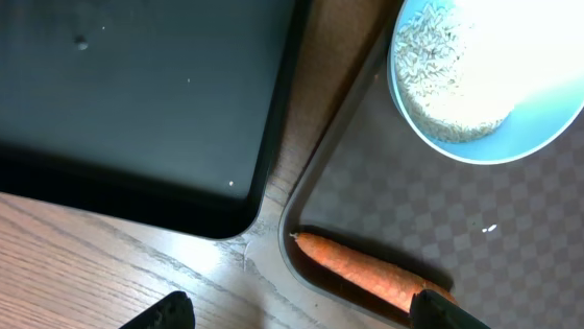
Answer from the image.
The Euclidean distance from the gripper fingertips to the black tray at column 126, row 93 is 0.192m.
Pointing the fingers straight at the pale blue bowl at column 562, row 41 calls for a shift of 0.156m right and 0.063m up.
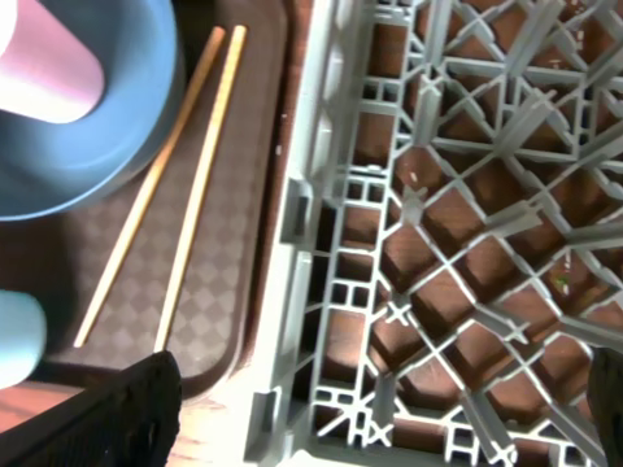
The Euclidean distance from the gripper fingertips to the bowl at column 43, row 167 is 0.319m.
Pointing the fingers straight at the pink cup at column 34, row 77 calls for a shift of 0.195m left and 0.052m up.
